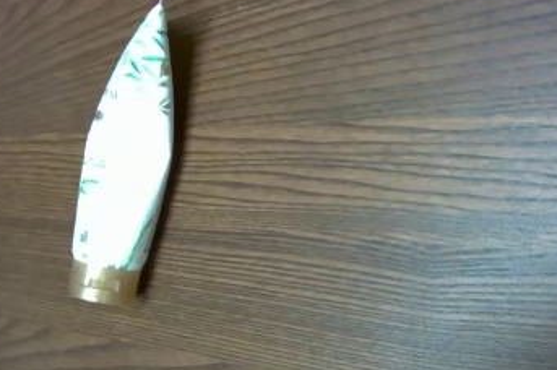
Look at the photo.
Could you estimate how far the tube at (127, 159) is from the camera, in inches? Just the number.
14.2

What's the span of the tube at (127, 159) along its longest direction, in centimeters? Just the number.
20.2

